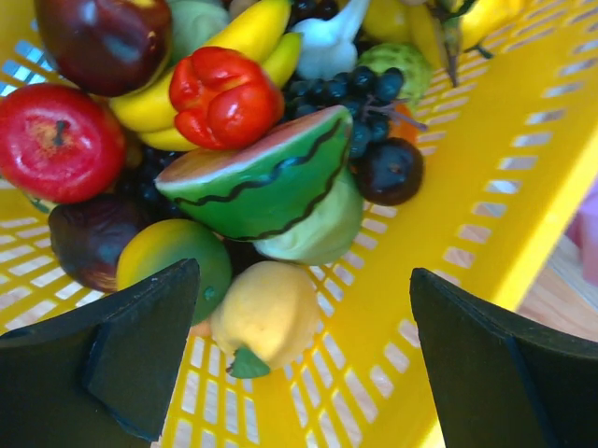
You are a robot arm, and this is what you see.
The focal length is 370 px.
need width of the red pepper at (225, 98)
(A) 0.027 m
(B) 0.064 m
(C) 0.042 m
(B) 0.064 m
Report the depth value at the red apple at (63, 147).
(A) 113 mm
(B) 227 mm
(B) 227 mm
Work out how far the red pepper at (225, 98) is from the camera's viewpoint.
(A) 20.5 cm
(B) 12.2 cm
(A) 20.5 cm
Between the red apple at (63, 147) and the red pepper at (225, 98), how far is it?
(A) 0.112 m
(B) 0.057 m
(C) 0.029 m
(A) 0.112 m
